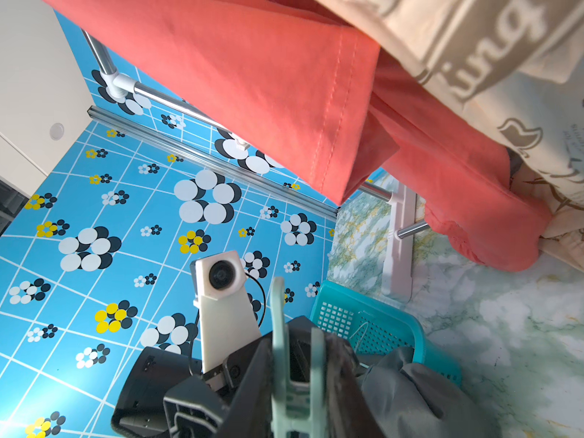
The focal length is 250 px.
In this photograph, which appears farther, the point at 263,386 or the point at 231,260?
the point at 231,260

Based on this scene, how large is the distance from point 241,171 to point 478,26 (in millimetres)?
902

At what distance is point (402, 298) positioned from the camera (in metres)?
0.449

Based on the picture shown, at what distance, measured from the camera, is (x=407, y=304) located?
17.68 inches

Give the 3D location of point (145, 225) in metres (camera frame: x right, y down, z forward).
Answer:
(-0.486, 0.018, 0.806)

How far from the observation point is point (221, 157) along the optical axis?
0.902 meters

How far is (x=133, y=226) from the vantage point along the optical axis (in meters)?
0.794

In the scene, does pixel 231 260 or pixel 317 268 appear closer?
pixel 231 260

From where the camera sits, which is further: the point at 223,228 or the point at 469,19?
the point at 223,228

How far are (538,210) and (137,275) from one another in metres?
0.906

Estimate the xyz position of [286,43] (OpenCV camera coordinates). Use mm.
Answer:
(-2, -72, 106)

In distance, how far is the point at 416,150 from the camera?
0.715ft

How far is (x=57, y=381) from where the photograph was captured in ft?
2.095

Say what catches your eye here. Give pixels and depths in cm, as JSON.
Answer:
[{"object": "mint green clothespin", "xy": [280, 372], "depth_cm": 8.1}]

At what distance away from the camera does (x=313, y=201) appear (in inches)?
39.70

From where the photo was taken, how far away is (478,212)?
243 mm

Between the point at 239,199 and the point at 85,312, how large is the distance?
560mm

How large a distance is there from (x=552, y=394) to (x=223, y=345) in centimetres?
31.1
